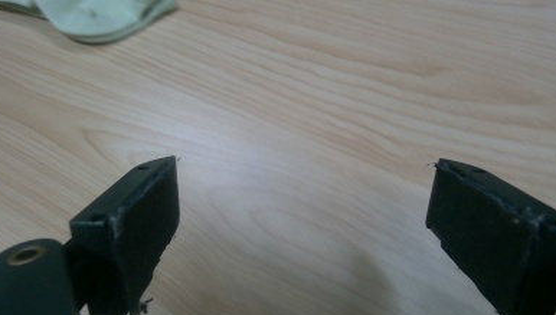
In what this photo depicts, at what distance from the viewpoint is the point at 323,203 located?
134 millimetres

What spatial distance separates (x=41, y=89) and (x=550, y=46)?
0.30 metres

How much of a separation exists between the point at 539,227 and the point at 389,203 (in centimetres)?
7.3

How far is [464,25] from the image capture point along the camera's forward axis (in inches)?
8.25

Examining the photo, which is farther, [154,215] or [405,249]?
[405,249]

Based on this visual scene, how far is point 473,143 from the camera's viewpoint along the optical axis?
0.15 meters

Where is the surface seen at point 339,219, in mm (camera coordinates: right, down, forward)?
(25, 26, 130)

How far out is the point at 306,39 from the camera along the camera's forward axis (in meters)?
0.20

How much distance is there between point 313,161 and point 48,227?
0.12 m

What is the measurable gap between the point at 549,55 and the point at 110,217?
0.25 meters

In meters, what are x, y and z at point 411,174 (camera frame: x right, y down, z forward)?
(0.061, 0.008, 0.143)

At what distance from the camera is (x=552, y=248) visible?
0.06 metres

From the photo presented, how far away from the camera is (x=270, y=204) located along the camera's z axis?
5.24 inches

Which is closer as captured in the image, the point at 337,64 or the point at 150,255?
the point at 150,255

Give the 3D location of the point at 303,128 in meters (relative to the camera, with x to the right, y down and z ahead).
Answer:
(0.013, -0.014, 0.158)

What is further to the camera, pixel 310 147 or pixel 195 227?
pixel 310 147

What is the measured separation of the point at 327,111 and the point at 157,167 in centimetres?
10.2

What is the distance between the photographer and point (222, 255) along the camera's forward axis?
0.12 m

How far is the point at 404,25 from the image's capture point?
8.24 inches

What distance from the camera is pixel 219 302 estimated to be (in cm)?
11.1

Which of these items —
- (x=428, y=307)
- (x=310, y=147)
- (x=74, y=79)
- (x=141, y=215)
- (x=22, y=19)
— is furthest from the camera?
(x=22, y=19)

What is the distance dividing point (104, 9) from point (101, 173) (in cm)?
13.2

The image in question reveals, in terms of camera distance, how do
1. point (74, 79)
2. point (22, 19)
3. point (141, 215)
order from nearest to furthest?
point (141, 215) → point (74, 79) → point (22, 19)
